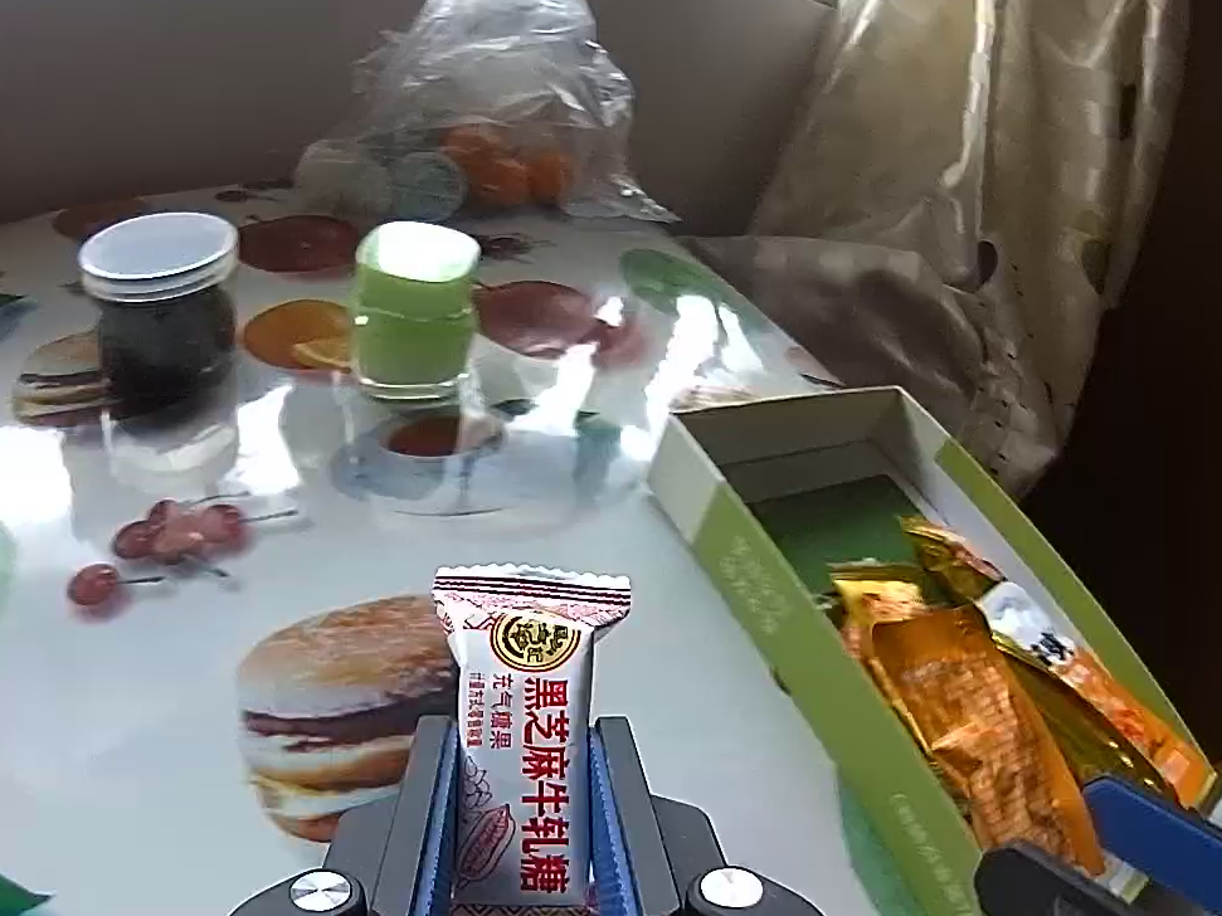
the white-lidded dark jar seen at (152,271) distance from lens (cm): 27.1
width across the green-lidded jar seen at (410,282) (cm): 5.1
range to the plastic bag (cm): 41.3
